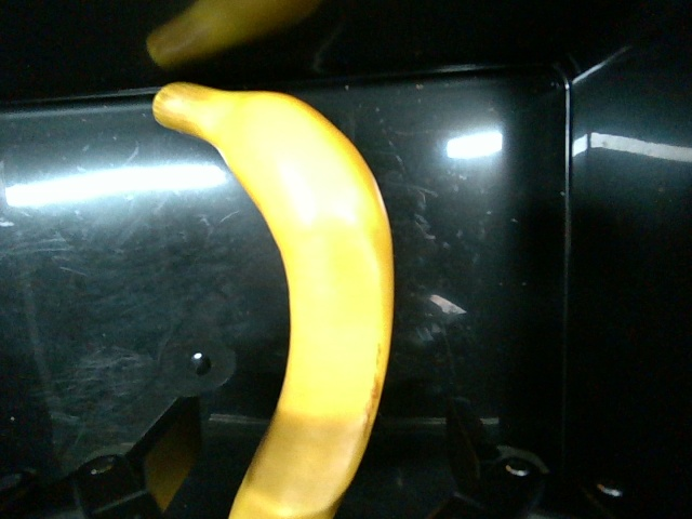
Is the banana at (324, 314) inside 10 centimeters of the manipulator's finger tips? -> yes
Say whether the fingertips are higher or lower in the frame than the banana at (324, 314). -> lower
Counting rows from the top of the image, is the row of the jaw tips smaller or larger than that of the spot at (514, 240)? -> larger
